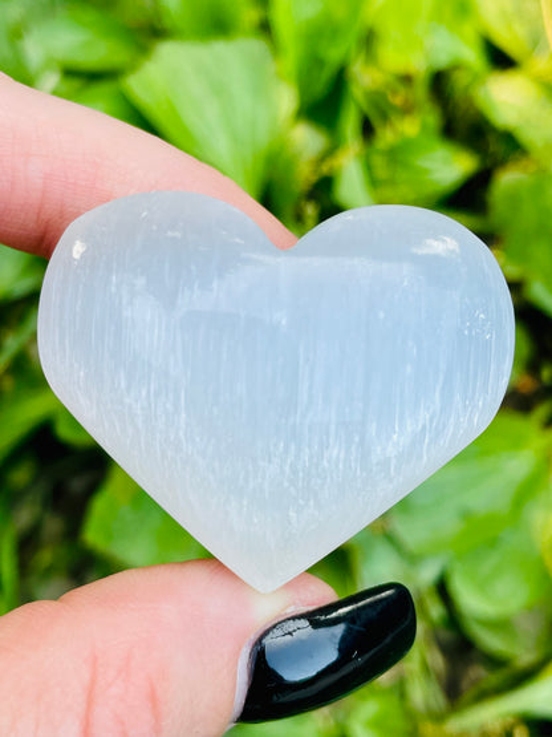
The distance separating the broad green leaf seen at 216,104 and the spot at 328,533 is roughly 151mm.
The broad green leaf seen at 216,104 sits 374mm from the camera.
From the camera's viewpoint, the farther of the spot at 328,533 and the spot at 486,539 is the spot at 486,539.
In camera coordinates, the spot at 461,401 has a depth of 275mm.
